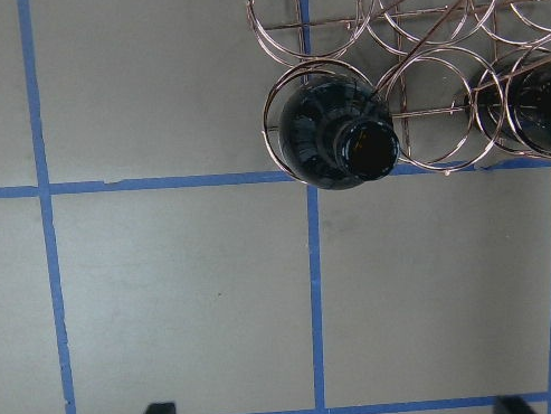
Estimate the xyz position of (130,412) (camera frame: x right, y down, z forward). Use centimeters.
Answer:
(-14.3, 20.3, 51.2)

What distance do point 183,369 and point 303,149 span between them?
0.975 feet

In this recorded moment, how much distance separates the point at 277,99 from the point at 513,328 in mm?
321

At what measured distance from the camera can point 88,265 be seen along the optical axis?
49.1cm

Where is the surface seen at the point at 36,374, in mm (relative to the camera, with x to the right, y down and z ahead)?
(-231, 162, 506)

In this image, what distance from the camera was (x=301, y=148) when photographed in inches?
12.11

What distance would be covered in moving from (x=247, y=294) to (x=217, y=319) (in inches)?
1.50

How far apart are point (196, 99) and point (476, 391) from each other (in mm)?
396

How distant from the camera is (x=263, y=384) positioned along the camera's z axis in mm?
508

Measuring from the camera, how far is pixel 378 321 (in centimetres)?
49.9

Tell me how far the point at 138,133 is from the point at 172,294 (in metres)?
0.15

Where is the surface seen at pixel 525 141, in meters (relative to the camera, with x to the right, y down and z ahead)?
(0.179, -0.047, 0.363)

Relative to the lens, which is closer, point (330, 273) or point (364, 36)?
point (364, 36)

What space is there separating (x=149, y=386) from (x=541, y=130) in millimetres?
413

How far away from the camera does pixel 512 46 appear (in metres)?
0.46

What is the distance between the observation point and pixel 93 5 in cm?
45.8

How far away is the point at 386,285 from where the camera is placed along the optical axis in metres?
0.49

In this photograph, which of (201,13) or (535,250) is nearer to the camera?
(201,13)

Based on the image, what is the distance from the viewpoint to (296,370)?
0.51 m

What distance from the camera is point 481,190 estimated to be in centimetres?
48.2
